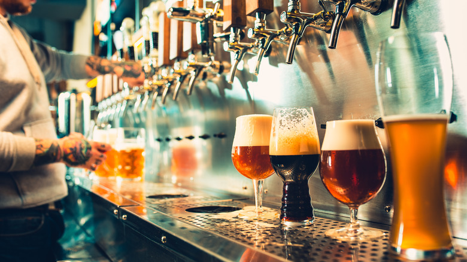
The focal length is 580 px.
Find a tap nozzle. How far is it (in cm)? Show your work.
Position in the image: (266, 37)
Endpoints: (255, 74), (265, 14)
Span in pixels = √((265 - 255)² + (74 - 14)²) = 61 px
Actual span ≈ 10.7 cm
Distance = focal length · actual span / span in pixels = 580 · 10.7 / 61 = 101.7 cm
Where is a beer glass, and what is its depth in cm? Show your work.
Position in the image: (352, 171)
Endpoints: (351, 121), (354, 240)
Span in pixels = √((354 - 351)² + (240 - 121)²) = 119 px
Actual span ≈ 15.5 cm
Distance = focal length · actual span / span in pixels = 580 · 15.5 / 119 = 75.5 cm
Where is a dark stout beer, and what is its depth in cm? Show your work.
Position in the image: (294, 161)
Endpoints: (293, 107), (297, 225)
Span in pixels = √((297 - 293)² + (225 - 107)²) = 118 px
Actual span ≈ 16.8 cm
Distance = focal length · actual span / span in pixels = 580 · 16.8 / 118 = 82.6 cm
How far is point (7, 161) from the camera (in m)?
1.146
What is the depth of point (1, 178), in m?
1.215
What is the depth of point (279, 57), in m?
1.132
